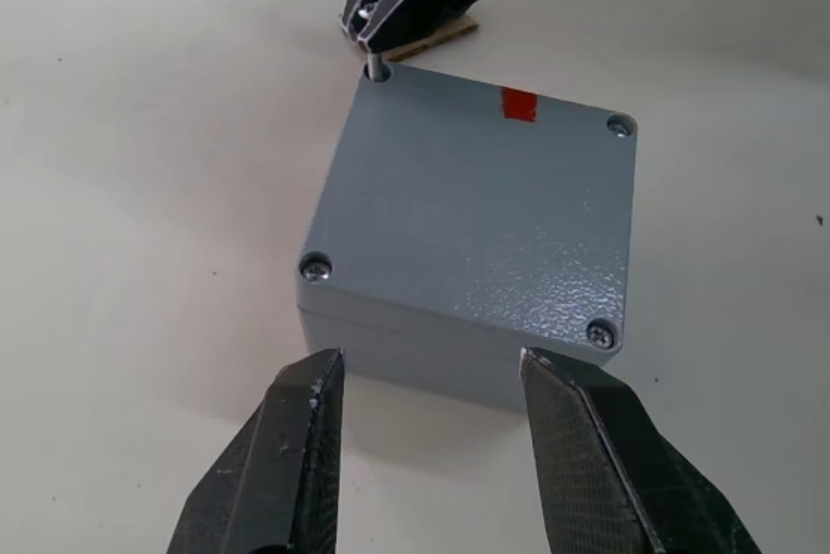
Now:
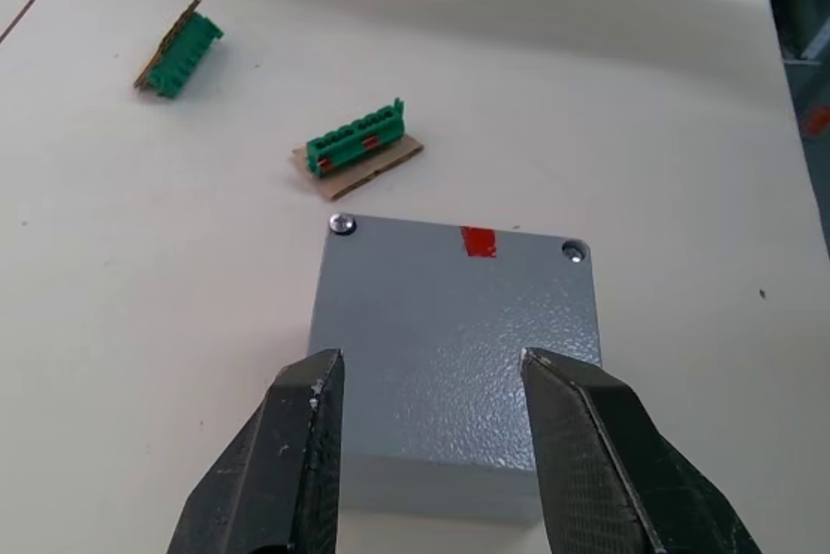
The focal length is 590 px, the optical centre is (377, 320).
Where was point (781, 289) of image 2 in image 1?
out of view
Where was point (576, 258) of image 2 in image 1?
[622, 134]
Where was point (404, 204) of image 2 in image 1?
hidden
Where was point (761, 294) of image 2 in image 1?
[819, 220]
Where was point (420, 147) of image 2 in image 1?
[475, 25]
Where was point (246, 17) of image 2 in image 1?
out of view
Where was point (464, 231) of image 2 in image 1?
[504, 92]
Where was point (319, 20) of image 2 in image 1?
out of view
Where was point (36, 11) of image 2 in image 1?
out of view
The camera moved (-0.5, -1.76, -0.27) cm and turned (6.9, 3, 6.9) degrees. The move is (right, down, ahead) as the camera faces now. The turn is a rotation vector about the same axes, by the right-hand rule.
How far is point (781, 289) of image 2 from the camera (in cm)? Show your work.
Match in image 1: out of view, so can't triangulate
Estimated depth ≈ 21.9 cm
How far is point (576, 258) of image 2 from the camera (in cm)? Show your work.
Match in image 1: (622, 134)
Lens distortion: small
With the camera's turn undone = (622, 134) rotated by (-6.9, -3, -6.9) degrees = (561, 188)
Disparity in y = 188 − 258 = -70 px
Pixels from centre = 188 − 320 = -132 px
Depth = (focal length × move down − pixels from centre × move ahead) ÷ disparity = (590 × (-1.76) − (-132) × (-0.27)) ÷ (-70) = (-1038.4 − 35.64) ÷ (-70) = -1074.04 ÷ (-70) = 15.3 cm
